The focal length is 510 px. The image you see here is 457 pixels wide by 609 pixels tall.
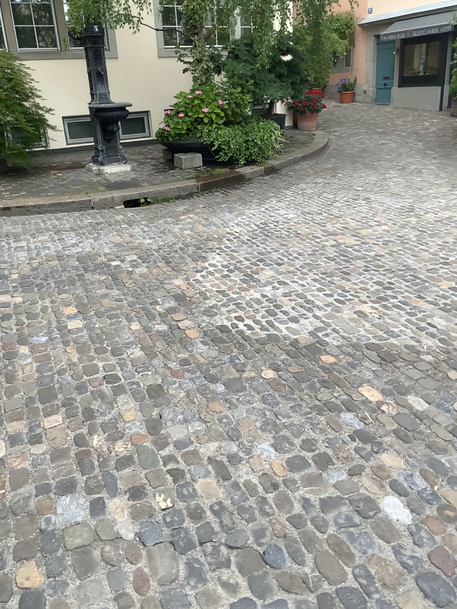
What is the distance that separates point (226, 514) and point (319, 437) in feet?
1.97

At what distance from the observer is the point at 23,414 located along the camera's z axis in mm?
2480

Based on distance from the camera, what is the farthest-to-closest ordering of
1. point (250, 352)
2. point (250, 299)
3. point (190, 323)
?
point (250, 299) > point (190, 323) > point (250, 352)

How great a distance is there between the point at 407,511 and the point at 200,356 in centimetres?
144

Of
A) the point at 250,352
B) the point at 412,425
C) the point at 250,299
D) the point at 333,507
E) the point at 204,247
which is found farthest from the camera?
the point at 204,247

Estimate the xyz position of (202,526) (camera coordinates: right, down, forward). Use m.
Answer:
(-0.09, 0.84, 1.86)

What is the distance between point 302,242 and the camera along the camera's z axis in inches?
192

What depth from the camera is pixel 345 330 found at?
3240mm

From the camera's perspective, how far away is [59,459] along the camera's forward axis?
85.7 inches

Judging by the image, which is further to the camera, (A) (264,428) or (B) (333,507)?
(A) (264,428)

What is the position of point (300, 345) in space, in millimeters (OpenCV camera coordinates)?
(442, 287, 3088)

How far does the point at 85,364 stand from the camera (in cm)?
292

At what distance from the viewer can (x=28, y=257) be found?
4781 millimetres

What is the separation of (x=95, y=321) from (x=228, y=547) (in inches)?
79.8

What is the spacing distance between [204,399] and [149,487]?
633 mm

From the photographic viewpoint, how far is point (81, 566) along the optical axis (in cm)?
171

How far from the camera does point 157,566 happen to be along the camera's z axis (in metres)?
1.70

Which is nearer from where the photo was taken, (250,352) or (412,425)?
(412,425)

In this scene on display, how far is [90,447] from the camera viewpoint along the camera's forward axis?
2258 millimetres

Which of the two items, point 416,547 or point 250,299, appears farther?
point 250,299

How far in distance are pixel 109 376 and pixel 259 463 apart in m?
1.06

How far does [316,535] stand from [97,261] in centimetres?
335

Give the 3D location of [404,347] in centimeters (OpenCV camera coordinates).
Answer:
(106, 30, 303)
